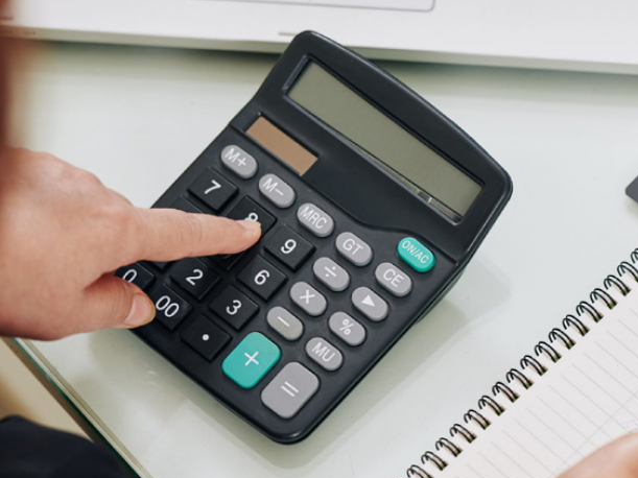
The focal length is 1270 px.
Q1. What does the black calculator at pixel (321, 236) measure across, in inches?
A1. 4.6 in.

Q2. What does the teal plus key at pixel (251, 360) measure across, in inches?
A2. 0.7 in.

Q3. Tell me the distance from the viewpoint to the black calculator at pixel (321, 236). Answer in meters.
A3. 0.543 m.

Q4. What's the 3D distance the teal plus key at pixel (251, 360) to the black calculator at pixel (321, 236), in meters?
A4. 0.062 m.

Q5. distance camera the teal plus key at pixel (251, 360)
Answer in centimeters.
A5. 52.7 cm.

